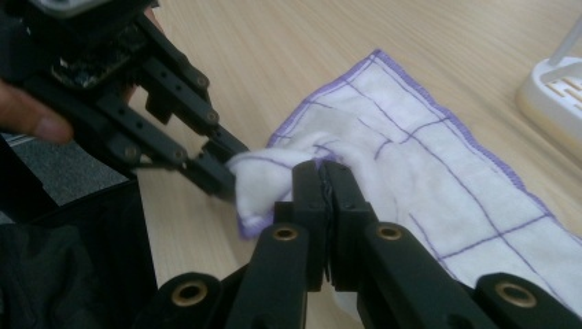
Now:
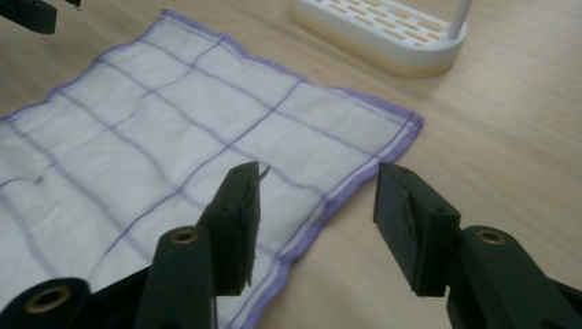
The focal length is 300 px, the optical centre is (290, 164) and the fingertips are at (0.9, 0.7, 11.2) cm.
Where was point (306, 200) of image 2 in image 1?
out of view
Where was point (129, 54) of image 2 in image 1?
[340, 97]
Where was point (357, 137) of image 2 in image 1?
out of view
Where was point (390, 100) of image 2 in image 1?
out of view
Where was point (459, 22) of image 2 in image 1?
out of view
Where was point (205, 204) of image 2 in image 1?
out of view
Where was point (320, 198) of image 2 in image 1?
out of view
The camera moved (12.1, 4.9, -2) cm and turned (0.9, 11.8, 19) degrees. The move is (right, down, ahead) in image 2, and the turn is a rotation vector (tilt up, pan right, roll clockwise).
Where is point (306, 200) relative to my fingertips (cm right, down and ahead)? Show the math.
Same point in image 1: out of view, so can't triangulate
Estimated depth ≈ 18.1 cm
Right of the camera = (x - centre x) * depth / focal length = (306 - 290) * 18.1 / 300 = 1.0 cm
Down from the camera = (y - centre y) * depth / focal length = (200 - 164) * 18.1 / 300 = 2.2 cm
Offset = (right, down, depth) - fingertips = (1.0, 2.2, 18.1) - (0.9, 0.7, 11.2) = (0.1, 1.5, 6.9) cm
Between the fingers? no
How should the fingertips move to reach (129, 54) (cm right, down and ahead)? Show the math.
Same point in image 1: (340, 97)
Lens distortion: small
Without the rotation = (340, 97) rotated by (-0.9, -11.8, -19) degrees = (255, 100)
Parallax in x = 255 - 129 = 126 px
Pixels from centre = 255 - 290 = -35 px
Depth = (focal length * move right - pixels from centre * move ahead) / parallax = (300 * 12.1 - (-35) * (-2)) / 126 = (3630 - 70) / 126 = 3560 / 126 = 28.3 cm
Right of the camera ≈ -15.3 cm
Down from the camera ≈ -10.5 cm
Offset = (right, down, depth) - fingertips = (-15.3, -10.5, 28.3) - (0.9, 0.7, 11.2) = (-16.2, -11.2, 17.1) cm
Between the fingers? no
